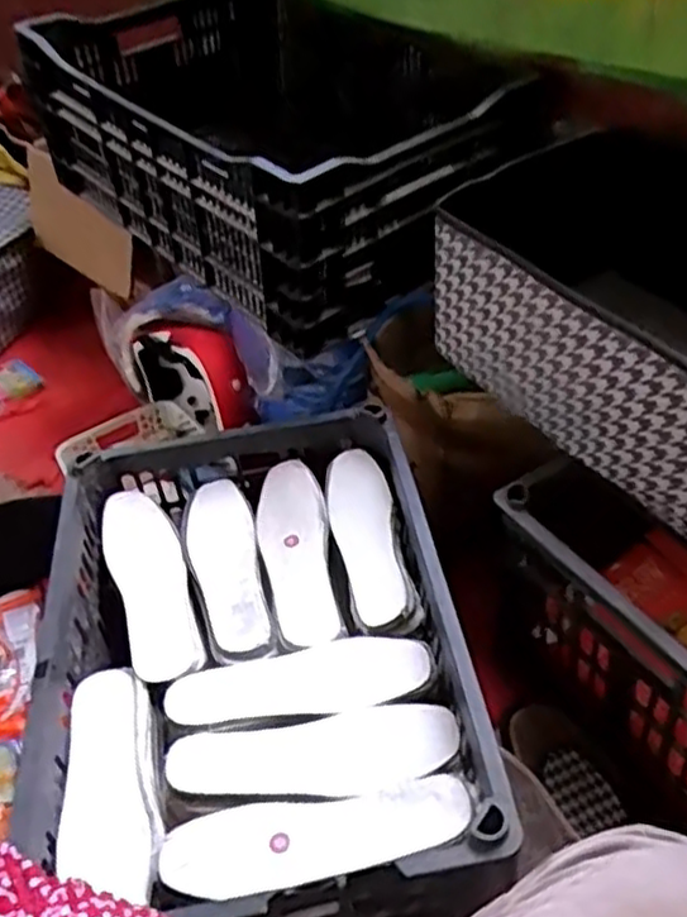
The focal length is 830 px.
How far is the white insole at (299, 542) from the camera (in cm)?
81.9
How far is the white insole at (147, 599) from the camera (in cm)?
80.5
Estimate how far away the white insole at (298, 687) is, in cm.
71.2
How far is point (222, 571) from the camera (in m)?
0.807
